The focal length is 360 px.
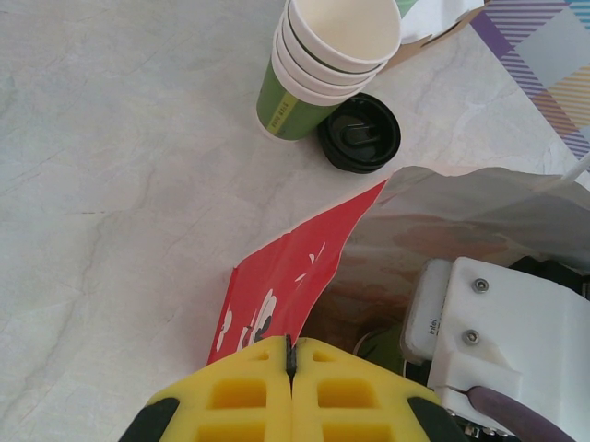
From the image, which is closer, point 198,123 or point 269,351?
point 269,351

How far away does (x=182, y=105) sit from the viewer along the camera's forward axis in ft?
1.195

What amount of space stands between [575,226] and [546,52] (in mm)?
586

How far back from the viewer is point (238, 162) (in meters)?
0.369

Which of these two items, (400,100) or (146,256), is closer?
(146,256)

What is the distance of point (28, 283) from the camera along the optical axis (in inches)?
11.15

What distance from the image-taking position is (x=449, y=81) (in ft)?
1.658

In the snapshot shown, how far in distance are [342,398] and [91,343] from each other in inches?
11.03

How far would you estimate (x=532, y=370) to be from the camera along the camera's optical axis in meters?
0.120

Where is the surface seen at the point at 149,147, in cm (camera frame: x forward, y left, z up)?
(34.2, 13.3, 7.1)

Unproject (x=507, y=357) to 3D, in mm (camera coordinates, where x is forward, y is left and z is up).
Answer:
(123, -75, -47)

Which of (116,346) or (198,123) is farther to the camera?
(198,123)

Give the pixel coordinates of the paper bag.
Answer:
(286, 276)

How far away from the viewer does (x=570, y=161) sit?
0.552m

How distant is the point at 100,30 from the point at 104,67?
41 mm

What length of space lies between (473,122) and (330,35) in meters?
0.343

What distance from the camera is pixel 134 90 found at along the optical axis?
351mm

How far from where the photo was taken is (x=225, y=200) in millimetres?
354
